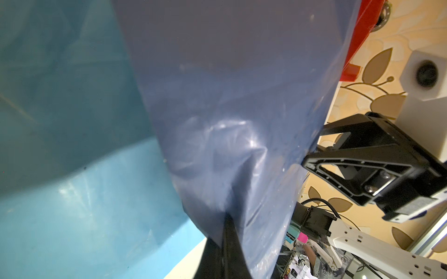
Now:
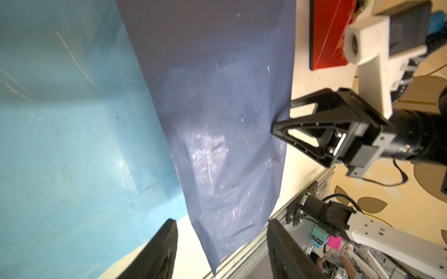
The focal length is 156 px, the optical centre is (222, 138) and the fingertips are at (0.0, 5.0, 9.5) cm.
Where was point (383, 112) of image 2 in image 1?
[439, 156]
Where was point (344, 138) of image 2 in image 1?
[392, 180]
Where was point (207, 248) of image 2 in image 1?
out of view
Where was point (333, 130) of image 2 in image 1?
[378, 169]
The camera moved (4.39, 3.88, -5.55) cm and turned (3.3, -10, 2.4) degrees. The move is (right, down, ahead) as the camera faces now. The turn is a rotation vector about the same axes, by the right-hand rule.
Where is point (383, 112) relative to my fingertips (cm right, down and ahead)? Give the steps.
Match in image 1: (439, 156)
Lens distortion: small
Without the rotation = (439, 156) rotated by (-3.3, 10, -2.4) degrees = (550, 160)
Parallax in x = 550 - 383 = 167 px
Pixels from centre = 550 - 222 = 328 px
Depth = (focal length * move right - pixels from centre * move ahead) / parallax = (156 * 4.39 - 328 * (-5.55)) / 167 = (684.84 - (-1820.4)) / 167 = 2505.24 / 167 = 15.0 cm
Right of the camera = (x - centre x) * depth / focal length = (383 - 222) * 15.0 / 156 = 15.5 cm
Down from the camera = (y - centre y) * depth / focal length = (112 - 138) * 15.0 / 156 = -2.5 cm
Offset = (right, down, depth) - fingertips = (15.5, -2.5, 15.0) - (0.0, 5.0, 9.5) = (15.5, -7.5, 5.5) cm
Would the fingertips close on that exact spot? no
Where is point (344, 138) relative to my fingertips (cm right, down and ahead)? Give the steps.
Match in image 1: (392, 180)
Lens distortion: small
Without the rotation = (392, 180) rotated by (-3.3, 10, -2.4) degrees = (474, 192)
Parallax in x = 474 - 344 = 130 px
Pixels from centre = 474 - 222 = 252 px
Depth = (focal length * move right - pixels from centre * move ahead) / parallax = (156 * 4.39 - 252 * (-5.55)) / 130 = (684.84 - (-1398.6)) / 130 = 2083.44 / 130 = 16.0 cm
Right of the camera = (x - centre x) * depth / focal length = (344 - 222) * 16.0 / 156 = 12.5 cm
Down from the camera = (y - centre y) * depth / focal length = (138 - 138) * 16.0 / 156 = 0.0 cm
Offset = (right, down, depth) - fingertips = (12.5, 0.0, 16.0) - (0.0, 5.0, 9.5) = (12.5, -5.0, 6.5) cm
Would the fingertips close on that exact spot? no
